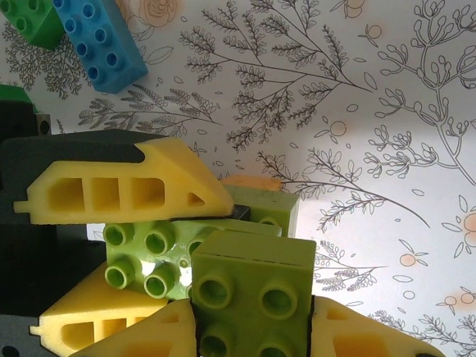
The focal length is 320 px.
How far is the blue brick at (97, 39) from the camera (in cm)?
20.2
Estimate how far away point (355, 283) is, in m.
0.204
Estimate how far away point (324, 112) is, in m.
0.189
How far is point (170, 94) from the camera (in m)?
0.212
